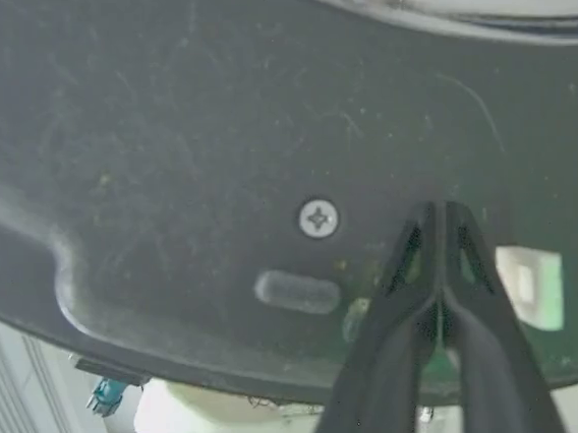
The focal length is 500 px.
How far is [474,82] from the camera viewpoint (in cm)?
12.9

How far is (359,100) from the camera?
13.0 cm

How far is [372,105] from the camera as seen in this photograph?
0.130 m

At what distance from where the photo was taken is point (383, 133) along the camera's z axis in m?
0.129

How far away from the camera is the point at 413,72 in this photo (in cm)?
13.0

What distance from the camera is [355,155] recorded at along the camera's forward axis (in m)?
0.126
